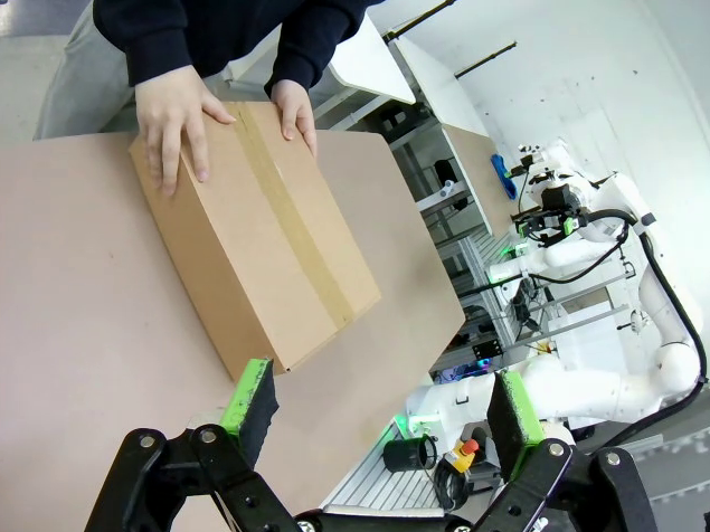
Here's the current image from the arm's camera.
Is the spot at (x=261, y=501) set back farther from the camera than the spot at (x=147, y=208)?
=> No.
Estimate the real-world distance between the spot at (x=502, y=83) and the spot at (x=261, y=501). Report lengths in centimetres. A rough figure will do. Number only.
=> 311
What is the depth value of the spot at (x=44, y=330) (centimetres)? A rough figure will do. Number only.
=> 33
Is the spot at (x=502, y=83) in front of the spot at (x=304, y=501), as seen from the camera?
=> No.
What's the camera depth reading for the spot at (x=490, y=150) (centimetres)? A rough figure will do. Number only.
=> 241
Can you tell if the spot at (x=263, y=130) is more than 40 cm away from the camera?
=> Yes.
